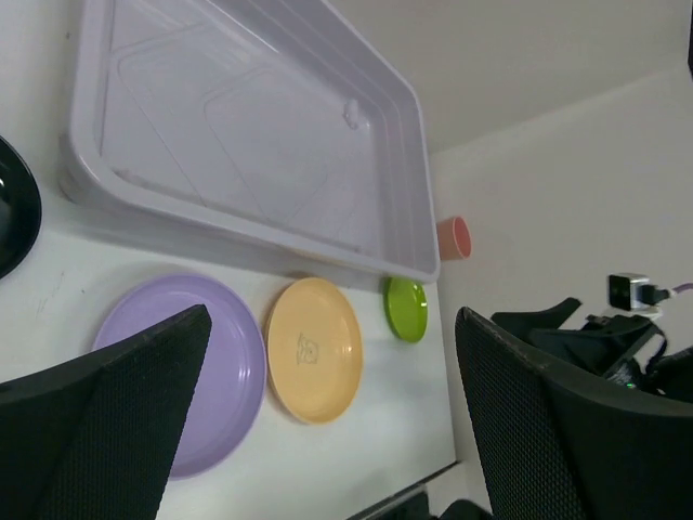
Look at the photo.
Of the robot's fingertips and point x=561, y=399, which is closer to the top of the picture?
the robot's fingertips
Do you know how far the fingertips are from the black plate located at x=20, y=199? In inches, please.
~12.9 inches
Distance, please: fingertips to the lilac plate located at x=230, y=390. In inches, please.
~14.6 inches
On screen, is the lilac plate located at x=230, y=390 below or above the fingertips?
below
